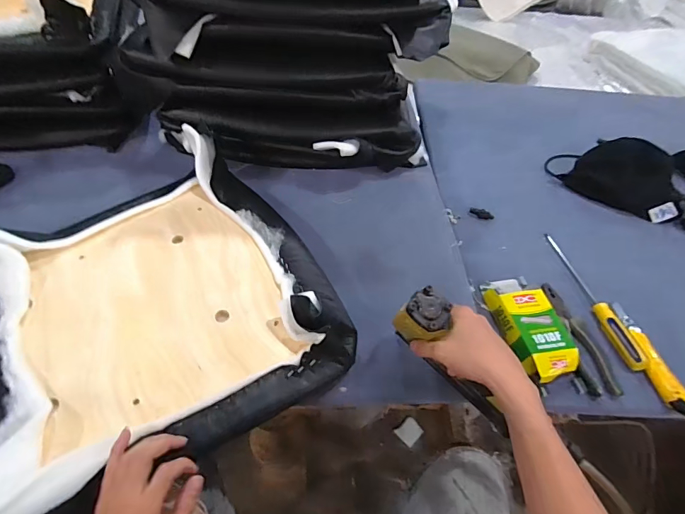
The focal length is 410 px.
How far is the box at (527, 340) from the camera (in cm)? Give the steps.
Edge pixels: (490, 287), (550, 382)
Physical size parallel to the image plane ≈ 17.3 cm
Size in pixels = sqrt((550 - 490)^2 + (382 - 287)^2) = 112 px
Depth = focal length * physical size / size in pixels = 410 * 17.3 / 112 = 63.3 cm
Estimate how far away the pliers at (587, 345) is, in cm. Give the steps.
Edge pixels: (548, 283), (619, 396)
Physical size parallel to the image plane ≈ 20.9 cm
Size in pixels = sqrt((619 - 548)^2 + (396 - 283)^2) = 133 px
Depth = focal length * physical size / size in pixels = 410 * 20.9 / 133 = 64.4 cm
